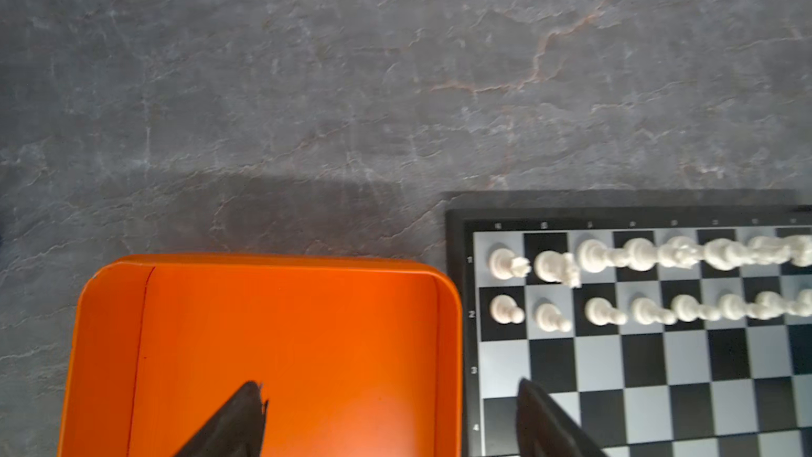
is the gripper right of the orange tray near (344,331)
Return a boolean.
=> True
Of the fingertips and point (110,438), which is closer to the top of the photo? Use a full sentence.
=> The fingertips are closer to the top edge than point (110,438).
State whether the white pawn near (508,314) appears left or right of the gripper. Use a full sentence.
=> In this image, the white pawn near (508,314) sits on the gripper's right.
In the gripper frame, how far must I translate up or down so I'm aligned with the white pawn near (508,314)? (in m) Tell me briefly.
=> Go 0.067 metres down.
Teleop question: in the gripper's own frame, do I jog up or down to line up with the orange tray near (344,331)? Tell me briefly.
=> You'd move down.
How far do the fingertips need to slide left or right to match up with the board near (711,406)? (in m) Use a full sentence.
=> The TCP must translate sideways to align with the board near (711,406), by 0.213 metres right.
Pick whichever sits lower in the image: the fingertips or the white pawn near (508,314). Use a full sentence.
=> The fingertips are lower in the image.
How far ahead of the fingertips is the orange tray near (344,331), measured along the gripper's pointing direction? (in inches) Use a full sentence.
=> The remaining forward travel before the fingers are even with the orange tray near (344,331) is 4.1 inches.
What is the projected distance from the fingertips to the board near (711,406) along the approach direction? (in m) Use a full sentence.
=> Depth-wise, along the approach, the board near (711,406) lies in front of the fingers by 0.085 metres.
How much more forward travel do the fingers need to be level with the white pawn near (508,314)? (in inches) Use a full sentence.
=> Depth-wise, along the approach, the white pawn near (508,314) lies in front of the fingers by 3.8 inches.
